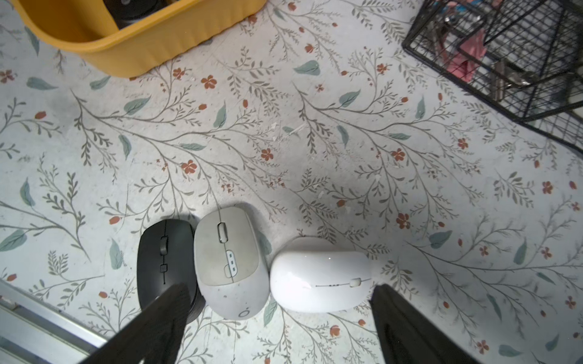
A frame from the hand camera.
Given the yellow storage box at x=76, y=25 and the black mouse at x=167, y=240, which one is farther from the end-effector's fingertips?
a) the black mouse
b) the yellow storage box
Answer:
b)
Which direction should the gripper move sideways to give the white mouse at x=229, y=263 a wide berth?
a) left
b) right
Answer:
b)
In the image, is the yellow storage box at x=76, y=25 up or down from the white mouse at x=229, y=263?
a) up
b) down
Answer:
a)
